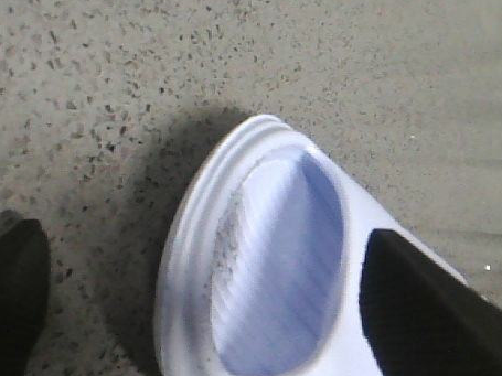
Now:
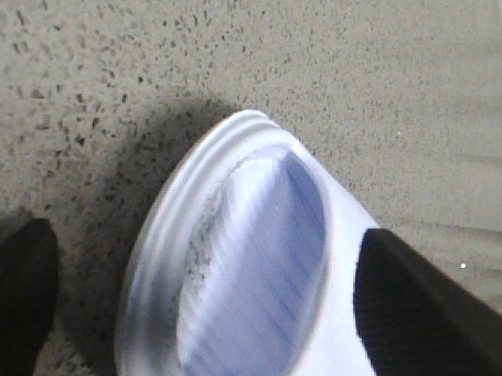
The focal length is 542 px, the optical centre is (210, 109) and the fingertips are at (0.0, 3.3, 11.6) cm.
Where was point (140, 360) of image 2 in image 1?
[178, 343]
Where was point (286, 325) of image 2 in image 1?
[311, 320]
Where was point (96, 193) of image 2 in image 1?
[127, 195]
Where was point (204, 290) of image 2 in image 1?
[232, 284]
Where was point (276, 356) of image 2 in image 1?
[302, 347]
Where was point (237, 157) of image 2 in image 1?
[256, 155]
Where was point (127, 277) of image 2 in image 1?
[161, 272]
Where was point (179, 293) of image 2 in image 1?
[210, 283]
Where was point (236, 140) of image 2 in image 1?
[254, 141]
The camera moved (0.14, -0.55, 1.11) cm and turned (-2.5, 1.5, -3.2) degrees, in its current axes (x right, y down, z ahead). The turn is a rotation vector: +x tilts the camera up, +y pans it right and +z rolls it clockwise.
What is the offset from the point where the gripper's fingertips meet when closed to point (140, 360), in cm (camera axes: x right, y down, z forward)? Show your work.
Same point in image 1: (178, 343)
Lens distortion: small
With the camera's turn undone = (178, 343) rotated by (2.5, -1.5, 3.2) degrees = (152, 313)
Disparity in y = 313 - 360 = -47 px
Pixels from centre = 313 - 109 = 204 px
Depth = (focal length * move down - pixels from centre * move ahead) / disparity = (542 * (-0.55) - 204 * 1.11) / (-47) = (-298.1 - 226.44) / (-47) = -524.54 / (-47) = 11.2 cm
Right of the camera = (x - centre x) * depth / focal length = (140 - 210) * 11.2 / 542 = -1.4 cm
Down from the camera = (y - centre y) * depth / focal length = (360 - 109) * 11.2 / 542 = 5.2 cm
Offset = (right, down, depth) - fingertips = (-1.4, 5.2, 11.2) - (0.0, 3.3, 11.6) = (-1.4, 1.9, -0.4) cm
Is that point where the fingertips would close? maybe
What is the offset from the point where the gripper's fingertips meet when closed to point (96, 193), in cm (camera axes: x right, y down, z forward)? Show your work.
Same point in image 1: (127, 195)
Lens distortion: small
With the camera's turn undone = (127, 195) rotated by (2.5, -1.5, 3.2) degrees = (109, 166)
Disparity in y = 166 - 193 = -27 px
Pixels from centre = 166 - 109 = 57 px
Depth = (focal length * move down - pixels from centre * move ahead) / disparity = (542 * (-0.55) - 57 * 1.11) / (-27) = (-298.1 - 63.27) / (-27) = -361.37 / (-27) = 13.4 cm
Right of the camera = (x - centre x) * depth / focal length = (96 - 210) * 13.4 / 542 = -2.8 cm
Down from the camera = (y - centre y) * depth / focal length = (193 - 109) * 13.4 / 542 = 2.1 cm
Offset = (right, down, depth) - fingertips = (-2.8, 2.1, 13.4) - (0.0, 3.3, 11.6) = (-2.8, -1.2, 1.8) cm
Is that point where the fingertips would close? no
